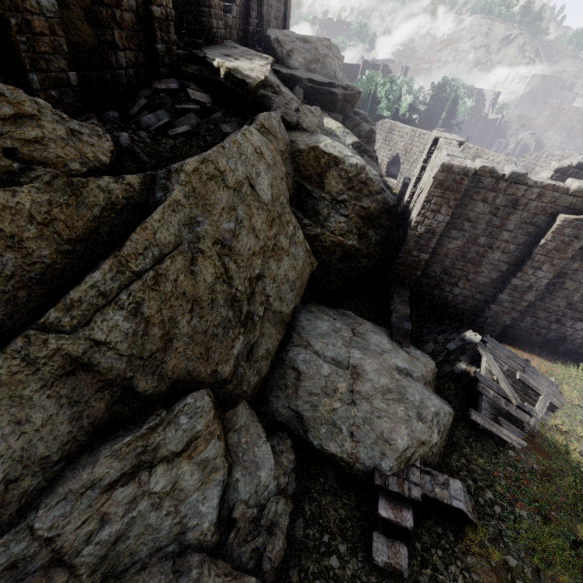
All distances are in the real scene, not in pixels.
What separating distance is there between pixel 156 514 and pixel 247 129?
32.0 feet

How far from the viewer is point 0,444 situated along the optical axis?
4.18 meters

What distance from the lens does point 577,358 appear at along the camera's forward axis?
49.4 feet

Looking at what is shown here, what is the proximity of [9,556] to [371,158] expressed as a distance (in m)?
20.0

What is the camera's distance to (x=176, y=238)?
6828 millimetres

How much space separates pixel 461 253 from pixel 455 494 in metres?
9.91

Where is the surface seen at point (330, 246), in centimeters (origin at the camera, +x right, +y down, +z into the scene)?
(170, -198, 1280)

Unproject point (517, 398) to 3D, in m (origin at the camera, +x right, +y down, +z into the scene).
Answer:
(8.70, 4.11, 11.20)

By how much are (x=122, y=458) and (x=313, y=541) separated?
17.1ft

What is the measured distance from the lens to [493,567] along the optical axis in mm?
7449

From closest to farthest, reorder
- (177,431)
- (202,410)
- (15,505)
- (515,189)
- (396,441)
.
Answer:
(15,505)
(177,431)
(202,410)
(396,441)
(515,189)

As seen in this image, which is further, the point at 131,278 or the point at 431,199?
the point at 431,199

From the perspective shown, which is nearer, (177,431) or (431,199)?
(177,431)

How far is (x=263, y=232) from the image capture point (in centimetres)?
934

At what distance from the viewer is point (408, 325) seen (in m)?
12.7

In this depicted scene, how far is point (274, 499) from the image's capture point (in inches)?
275

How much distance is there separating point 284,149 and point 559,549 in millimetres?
15259

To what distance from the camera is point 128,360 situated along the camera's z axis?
18.9ft

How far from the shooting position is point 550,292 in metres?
13.5

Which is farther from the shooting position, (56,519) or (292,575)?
(292,575)

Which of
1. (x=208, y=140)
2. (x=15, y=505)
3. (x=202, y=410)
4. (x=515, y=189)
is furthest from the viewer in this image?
(x=515, y=189)

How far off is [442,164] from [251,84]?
25.7 feet

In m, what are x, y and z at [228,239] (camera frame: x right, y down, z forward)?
(-1.73, -1.43, 7.96)
